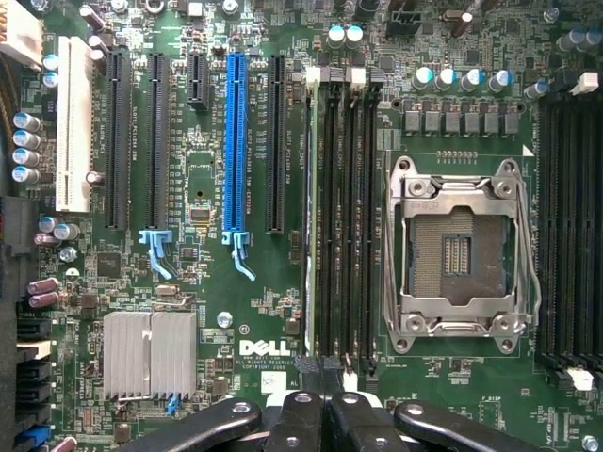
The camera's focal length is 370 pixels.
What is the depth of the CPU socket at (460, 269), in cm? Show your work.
Actual size ≈ 8.4 cm
Edge pixels: (460, 175), (460, 336)
Size in pixels = 336 - 175 = 161 px
Distance = focal length × actual size / size in pixels = 370 × 8.4 / 161 = 19.3 cm
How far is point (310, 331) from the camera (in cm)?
16.5
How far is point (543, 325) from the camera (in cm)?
19.3
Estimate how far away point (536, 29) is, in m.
0.197
